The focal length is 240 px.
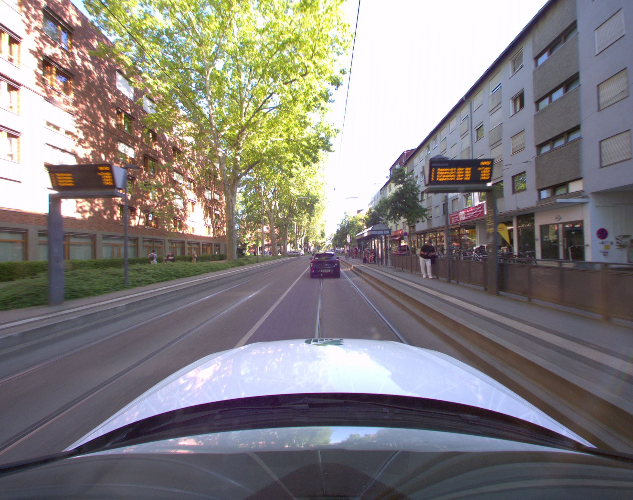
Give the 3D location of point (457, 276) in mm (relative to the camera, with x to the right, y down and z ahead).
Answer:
(4704, 934, 8186)

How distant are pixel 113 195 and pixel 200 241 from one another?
33.5m

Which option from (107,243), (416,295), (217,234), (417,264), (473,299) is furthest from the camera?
(217,234)

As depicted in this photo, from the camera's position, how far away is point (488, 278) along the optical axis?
247 inches

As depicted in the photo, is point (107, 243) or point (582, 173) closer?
point (582, 173)

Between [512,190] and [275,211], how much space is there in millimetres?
39447

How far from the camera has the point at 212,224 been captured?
40899 millimetres

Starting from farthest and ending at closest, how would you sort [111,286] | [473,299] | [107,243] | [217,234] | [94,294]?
[217,234] → [107,243] → [111,286] → [94,294] → [473,299]

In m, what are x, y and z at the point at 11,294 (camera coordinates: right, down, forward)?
(-8.09, 1.18, 6.20)

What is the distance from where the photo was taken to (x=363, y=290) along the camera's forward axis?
8816mm

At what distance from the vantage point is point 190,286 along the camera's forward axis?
871cm

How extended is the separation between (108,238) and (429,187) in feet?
89.0

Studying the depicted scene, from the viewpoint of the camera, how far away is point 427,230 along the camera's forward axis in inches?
1124

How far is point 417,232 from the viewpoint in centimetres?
3263

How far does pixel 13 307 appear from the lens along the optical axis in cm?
600

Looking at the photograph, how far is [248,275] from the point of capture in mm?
14788

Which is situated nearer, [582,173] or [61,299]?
[61,299]

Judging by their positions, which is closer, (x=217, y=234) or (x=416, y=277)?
(x=416, y=277)

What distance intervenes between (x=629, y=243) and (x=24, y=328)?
22123 millimetres

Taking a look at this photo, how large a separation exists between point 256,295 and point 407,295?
17.0ft

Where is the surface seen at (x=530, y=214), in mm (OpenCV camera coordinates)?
(14807, -2382, 16707)

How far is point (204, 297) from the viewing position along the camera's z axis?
8.26 meters

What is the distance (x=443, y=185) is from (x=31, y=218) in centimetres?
2393
